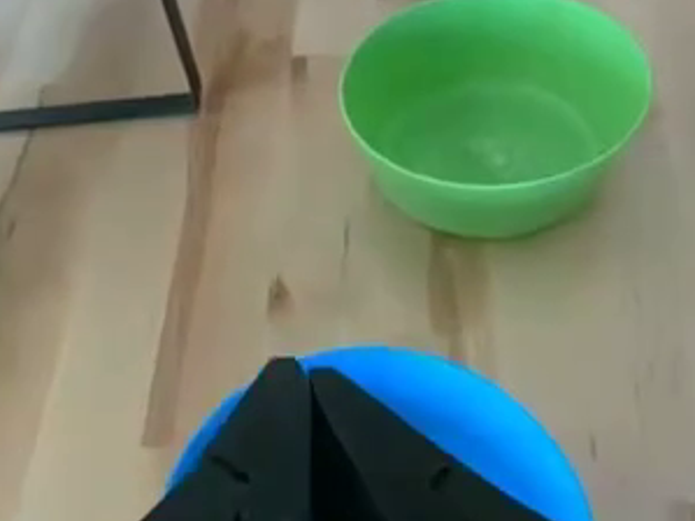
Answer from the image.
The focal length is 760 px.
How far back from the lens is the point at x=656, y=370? I'd say 0.280 meters.
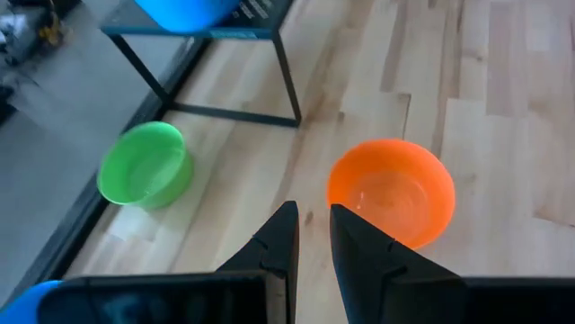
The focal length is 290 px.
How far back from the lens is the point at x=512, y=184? I'd say 0.301 meters.
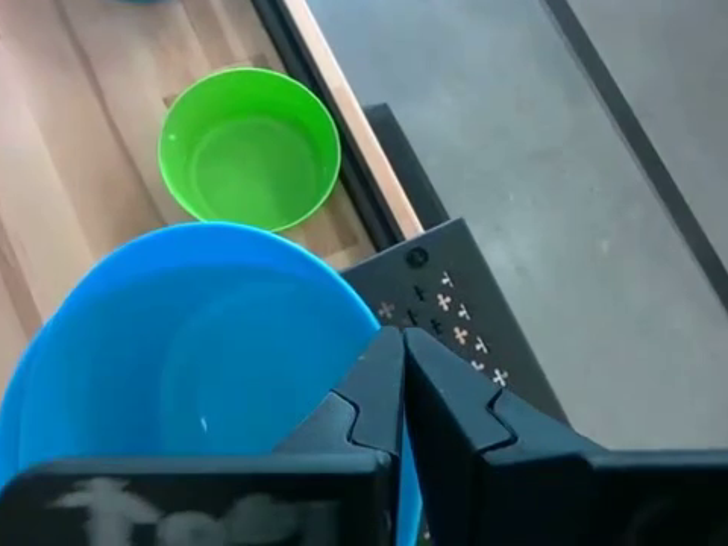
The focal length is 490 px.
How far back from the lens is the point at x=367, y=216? I'd say 0.371 meters.
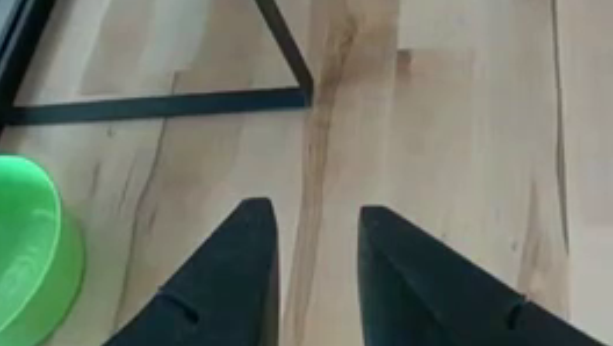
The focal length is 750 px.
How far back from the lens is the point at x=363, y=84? I'd say 0.431 meters.
